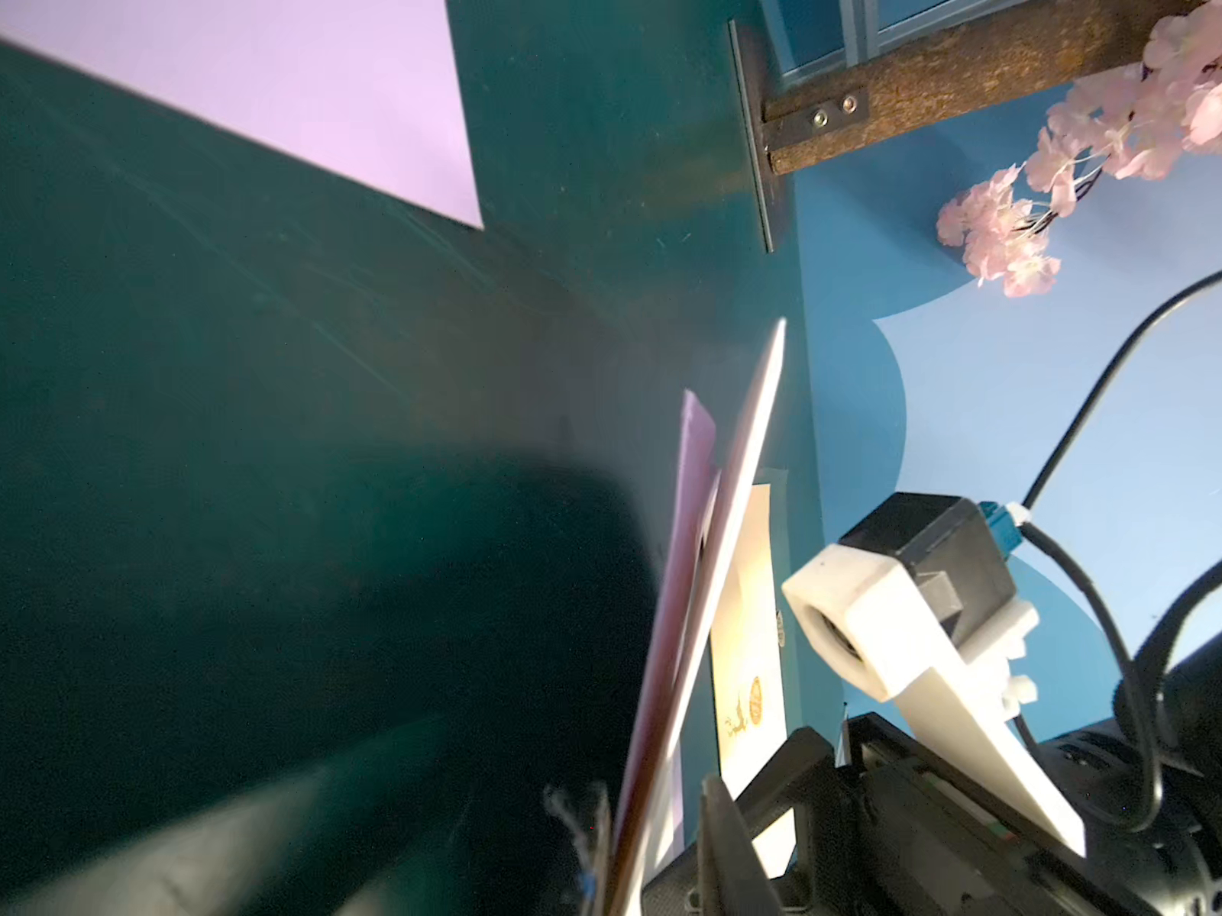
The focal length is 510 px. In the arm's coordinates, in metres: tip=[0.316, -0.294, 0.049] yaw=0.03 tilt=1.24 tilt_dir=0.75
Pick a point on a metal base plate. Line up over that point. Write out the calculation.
Metal base plate: at (771, 211)
Where the gripper would land: (498, 766)
Error right in the image ≈ 0.277 m
Error up in the image ≈ 0.330 m
Image right, in the arm's axes = (cos(yaw), sin(yaw)) = (cos(0.03), sin(0.03)) = (1.000, 0.030)
Image up, in the arm's axes = (-sin(yaw), cos(yaw)) = (-0.030, 1.000)
Move = error right * image right + error up * image up = 0.277 * (1.000, 0.030) + 0.330 * (-0.030, 1.000) = (0.267, 0.338) m
Target = tip + move = (0.316, -0.294) + (0.267, 0.338) = (0.583, 0.044) m
Distance to move = sqrt(0.267^2 + 0.338^2) = 0.431 m
Lined up to begin with (within 0.02 m)? 0.431 >= 0.02, so no
